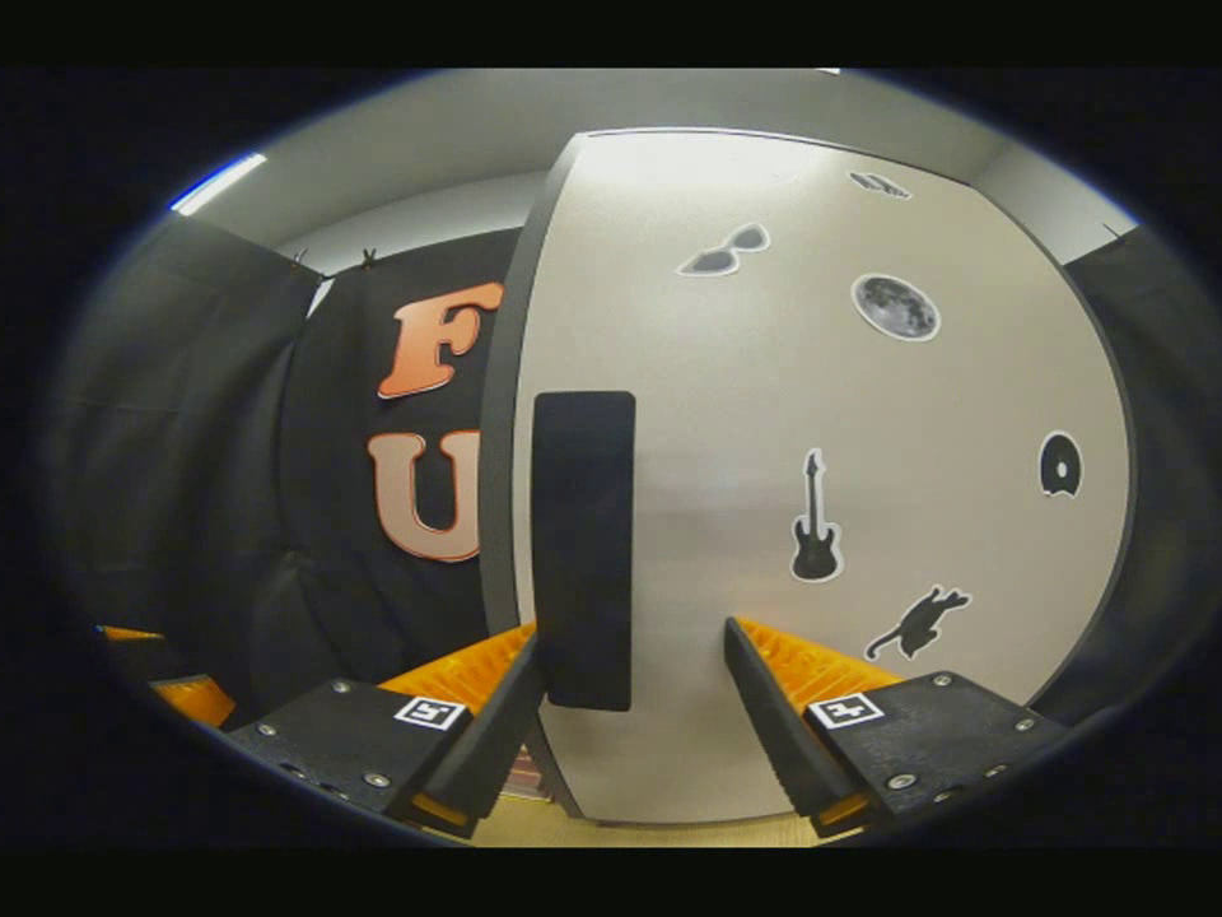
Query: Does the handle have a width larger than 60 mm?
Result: Nope.
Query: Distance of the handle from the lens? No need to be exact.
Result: The range from the camera to the handle is 117 mm.
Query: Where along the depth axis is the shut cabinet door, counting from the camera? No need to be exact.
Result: The distance from the camera to the shut cabinet door is 145 mm.
